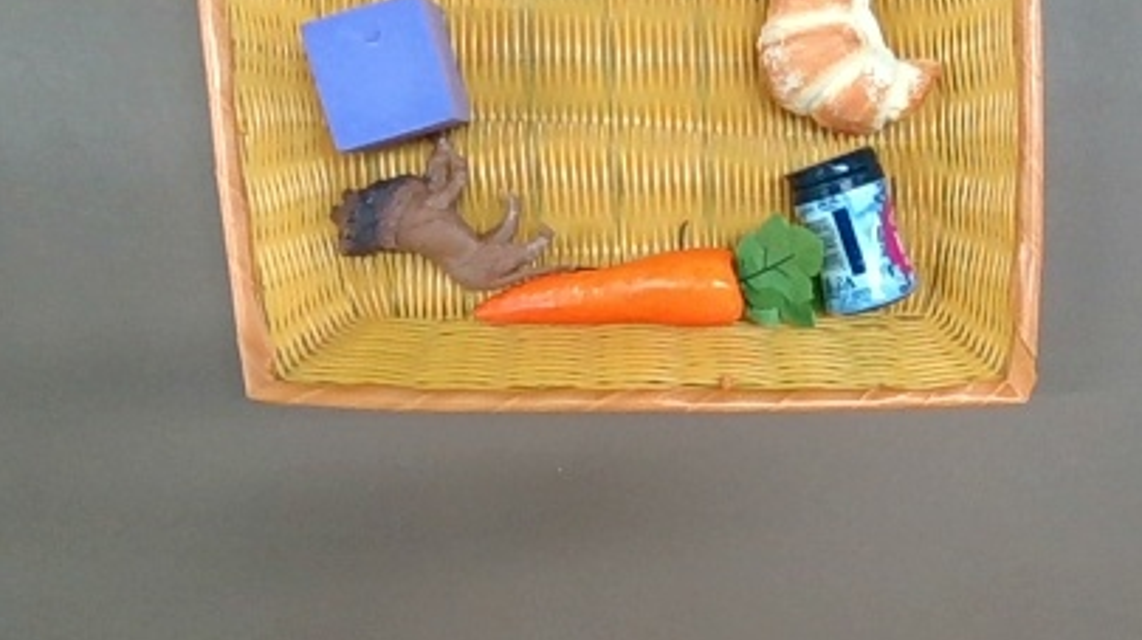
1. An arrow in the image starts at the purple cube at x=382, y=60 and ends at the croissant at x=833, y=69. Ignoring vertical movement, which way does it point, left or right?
Right
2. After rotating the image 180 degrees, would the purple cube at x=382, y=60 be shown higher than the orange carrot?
No
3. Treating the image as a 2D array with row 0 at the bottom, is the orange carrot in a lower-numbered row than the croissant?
Yes
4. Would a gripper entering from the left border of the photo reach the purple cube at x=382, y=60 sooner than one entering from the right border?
Yes
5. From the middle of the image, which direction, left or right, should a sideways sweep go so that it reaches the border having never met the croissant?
Left
